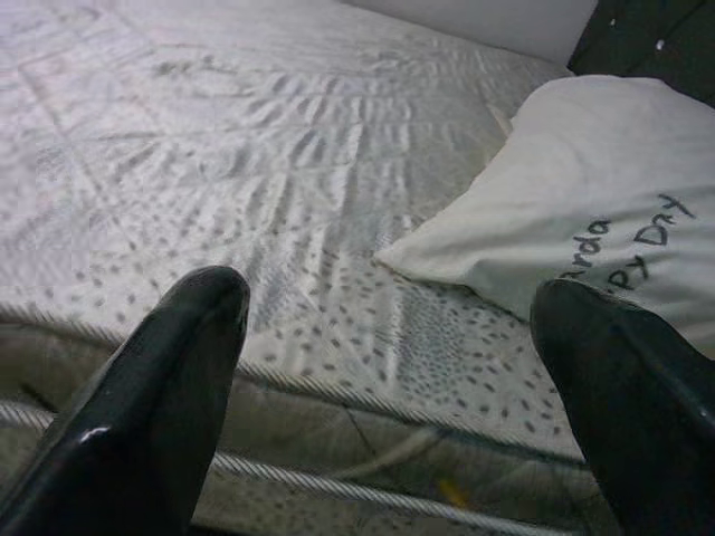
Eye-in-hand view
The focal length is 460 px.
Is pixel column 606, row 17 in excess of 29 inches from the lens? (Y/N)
Y

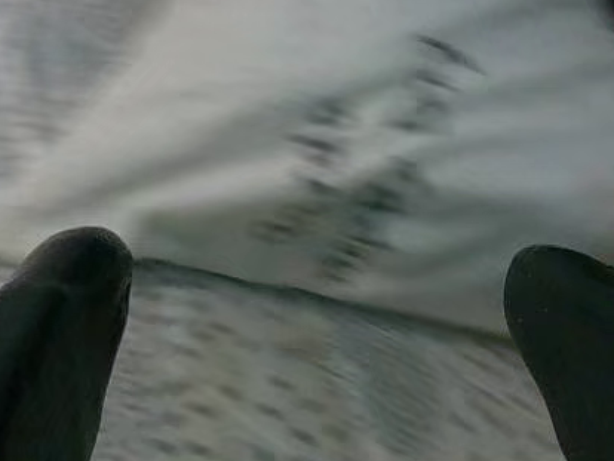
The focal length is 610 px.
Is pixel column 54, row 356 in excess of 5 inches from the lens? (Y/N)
N

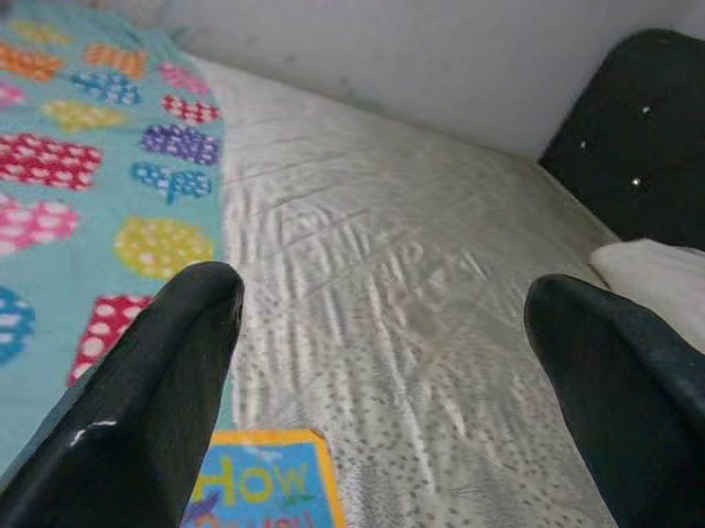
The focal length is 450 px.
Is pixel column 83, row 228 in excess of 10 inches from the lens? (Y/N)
Y

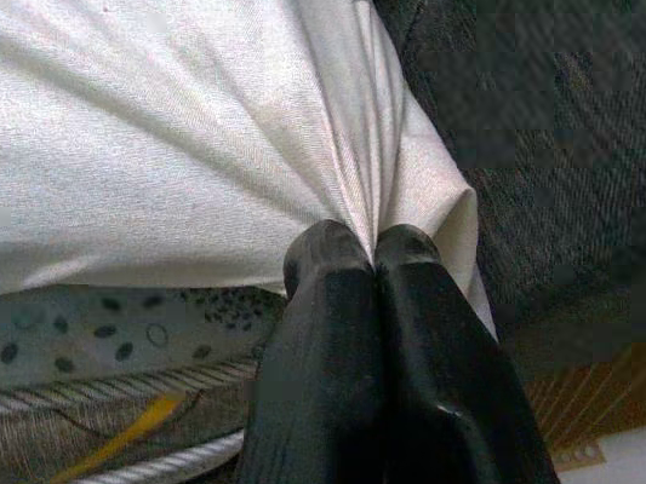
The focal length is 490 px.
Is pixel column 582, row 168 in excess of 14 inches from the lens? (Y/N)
N

